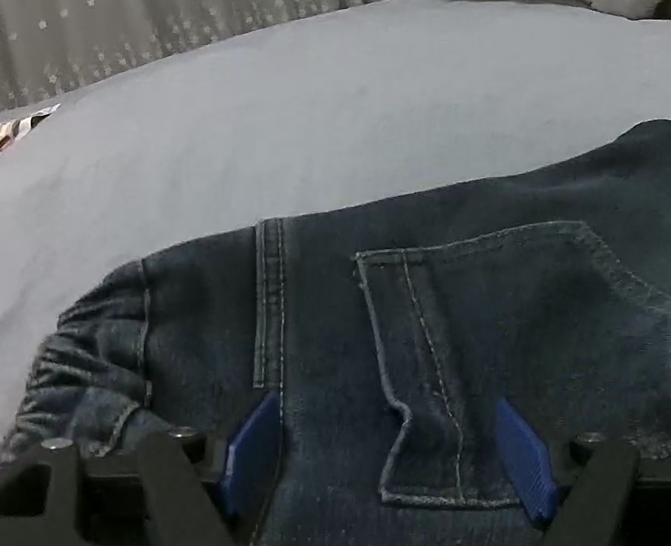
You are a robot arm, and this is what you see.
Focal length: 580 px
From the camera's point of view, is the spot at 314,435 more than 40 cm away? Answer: no
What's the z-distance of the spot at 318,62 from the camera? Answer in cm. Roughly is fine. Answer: 79 cm from the camera.
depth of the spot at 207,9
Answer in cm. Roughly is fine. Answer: 225 cm from the camera.
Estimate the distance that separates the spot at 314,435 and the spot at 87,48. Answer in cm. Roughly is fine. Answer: I get 251 cm.
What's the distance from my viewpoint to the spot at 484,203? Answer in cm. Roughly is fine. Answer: Its depth is about 23 cm.
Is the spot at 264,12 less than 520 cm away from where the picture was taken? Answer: yes
